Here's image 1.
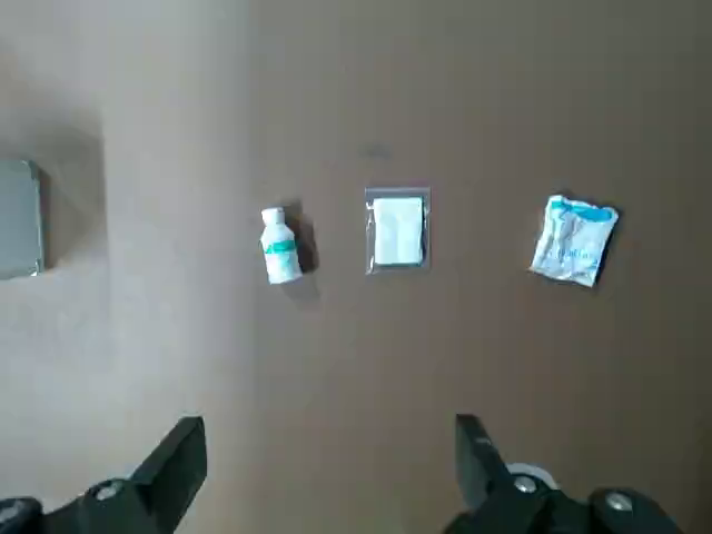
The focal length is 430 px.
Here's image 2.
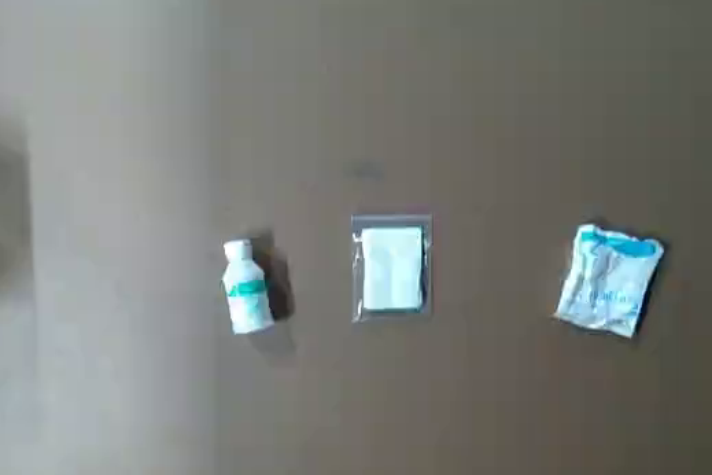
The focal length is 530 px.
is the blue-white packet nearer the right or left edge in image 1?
Right
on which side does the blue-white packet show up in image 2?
Right
